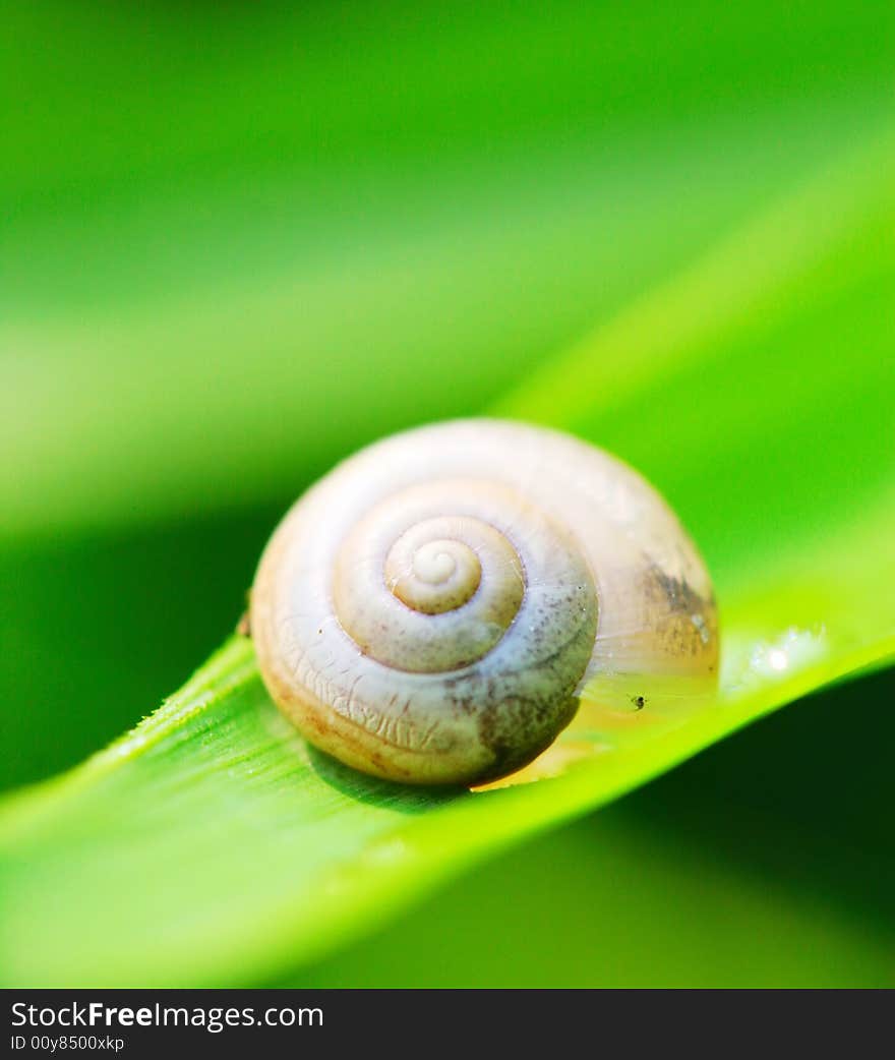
The distance from the spot at pixel (329, 675) to the snail shell @ (470, 598) is 0.5 centimetres.
The estimated depth of the snail shell @ (470, 598) from the camera is 4.4 centimetres.
Measured from the camera, the spot at pixel (838, 629) is 4.5 centimetres away.
The spot at pixel (171, 636) sits 5.5 centimetres from the camera.
The image puts the spot at pixel (329, 675) at a depth of 4.4 centimetres.
Measured point to point, the spot at pixel (171, 636) and the spot at pixel (838, 629) are 2.5 centimetres apart.
